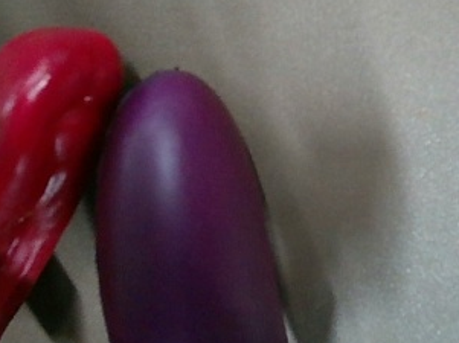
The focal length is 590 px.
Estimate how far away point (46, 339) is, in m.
0.164
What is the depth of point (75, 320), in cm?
16.2
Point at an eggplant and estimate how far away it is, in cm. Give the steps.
Location: (186, 266)
Endpoints: (109, 332), (279, 290)
Span in the image = sqrt((279 - 109)**2 + (332 - 290)**2) = 175 px
True span ~ 3.8 cm
Depth = focal length * true span / span in the image = 590 * 3.8 / 175 = 12.8 cm
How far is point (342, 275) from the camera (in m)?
0.153
